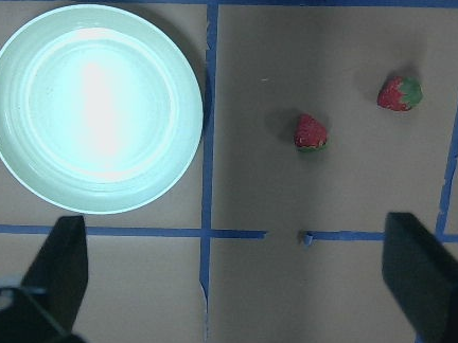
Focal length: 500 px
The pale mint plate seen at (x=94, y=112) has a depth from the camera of 18 inches.
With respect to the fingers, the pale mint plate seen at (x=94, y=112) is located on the left.
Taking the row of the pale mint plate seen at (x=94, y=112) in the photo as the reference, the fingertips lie below it.
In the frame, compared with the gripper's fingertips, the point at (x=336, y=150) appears higher.
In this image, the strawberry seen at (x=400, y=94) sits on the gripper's right.
